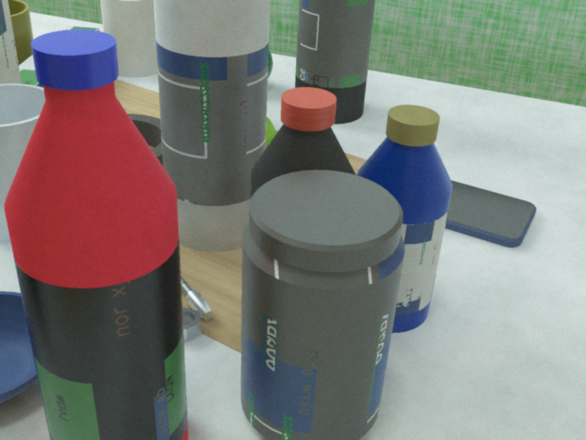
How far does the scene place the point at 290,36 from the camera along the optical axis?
101.8 centimetres

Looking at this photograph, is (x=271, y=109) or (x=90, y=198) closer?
(x=90, y=198)

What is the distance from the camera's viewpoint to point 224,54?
44.4cm

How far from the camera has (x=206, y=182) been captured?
492 millimetres

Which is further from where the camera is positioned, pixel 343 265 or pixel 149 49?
pixel 149 49

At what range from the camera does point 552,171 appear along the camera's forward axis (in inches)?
26.10

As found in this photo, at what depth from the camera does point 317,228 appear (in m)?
0.313

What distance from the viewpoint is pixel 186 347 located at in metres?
0.435

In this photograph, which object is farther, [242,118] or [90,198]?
[242,118]

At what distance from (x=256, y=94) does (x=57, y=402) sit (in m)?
0.244

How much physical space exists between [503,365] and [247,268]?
19.7cm

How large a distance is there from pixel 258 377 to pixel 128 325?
8.9cm

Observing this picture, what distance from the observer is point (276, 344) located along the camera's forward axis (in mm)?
333

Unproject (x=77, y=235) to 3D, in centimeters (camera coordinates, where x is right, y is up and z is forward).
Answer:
(-8.1, -0.6, 26.3)

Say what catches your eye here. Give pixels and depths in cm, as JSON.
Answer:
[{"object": "bottle", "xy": [97, 254], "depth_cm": 26.7}, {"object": "jar", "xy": [318, 304], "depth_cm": 31.3}]

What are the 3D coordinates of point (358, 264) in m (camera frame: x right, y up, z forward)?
(0.029, -0.019, 0.308)

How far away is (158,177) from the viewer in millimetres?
284
